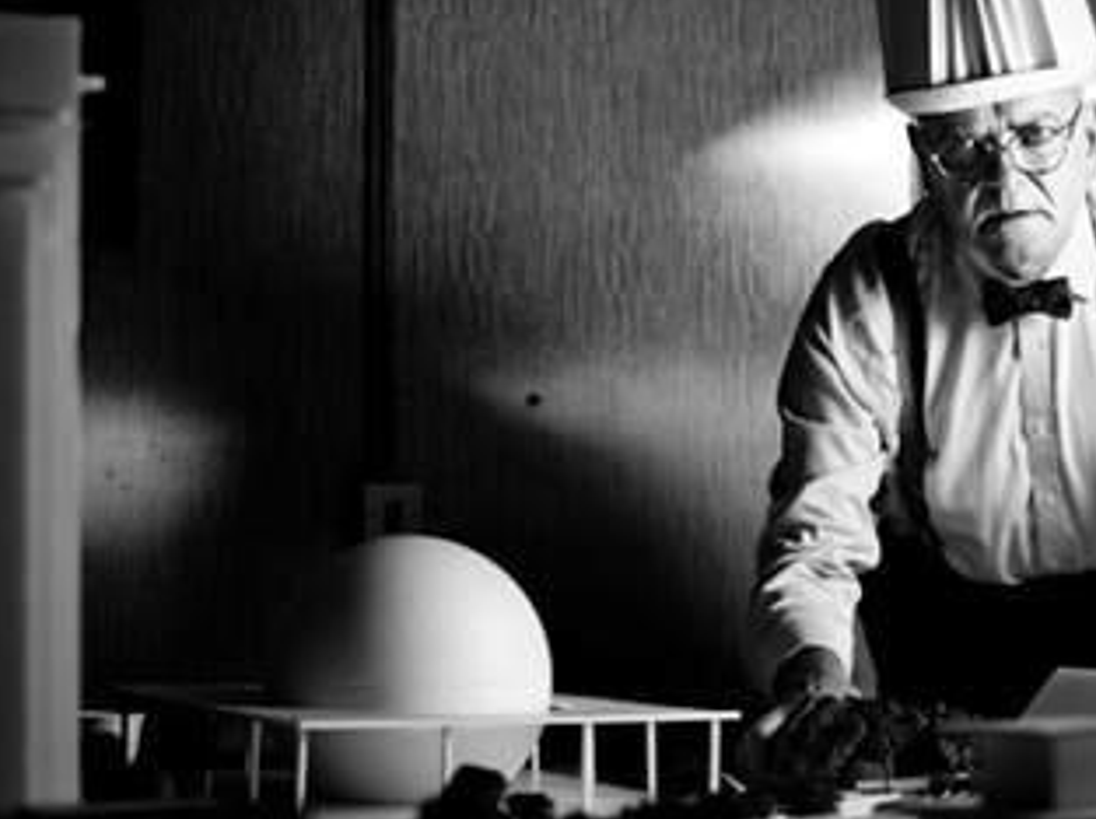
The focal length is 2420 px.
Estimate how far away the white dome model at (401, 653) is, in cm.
157.6
